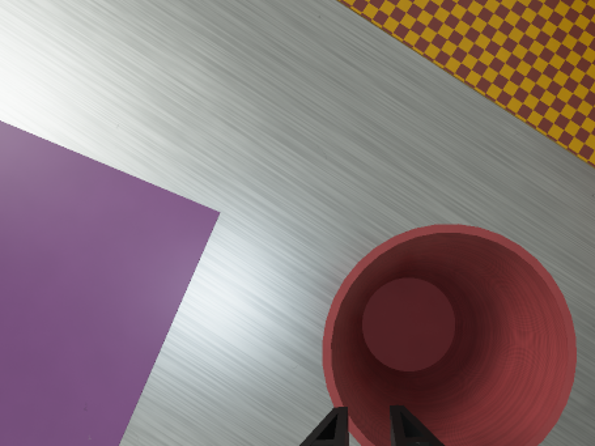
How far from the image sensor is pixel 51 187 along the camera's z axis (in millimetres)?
289

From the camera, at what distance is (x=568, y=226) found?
0.810 ft

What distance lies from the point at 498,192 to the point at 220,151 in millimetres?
170

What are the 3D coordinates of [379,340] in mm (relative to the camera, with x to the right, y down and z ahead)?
(48, 69, 247)

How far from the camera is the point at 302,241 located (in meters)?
0.266

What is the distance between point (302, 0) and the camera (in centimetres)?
28.8

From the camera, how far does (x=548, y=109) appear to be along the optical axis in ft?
3.541

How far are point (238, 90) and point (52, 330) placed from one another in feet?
0.584

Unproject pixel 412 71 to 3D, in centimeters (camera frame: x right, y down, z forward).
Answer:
(7.1, -9.2, 27.3)

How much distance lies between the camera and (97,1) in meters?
0.303

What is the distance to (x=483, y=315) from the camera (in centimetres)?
20.3

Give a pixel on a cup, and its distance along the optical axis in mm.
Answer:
[451,344], 240 mm

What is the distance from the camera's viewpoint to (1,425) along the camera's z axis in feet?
0.890
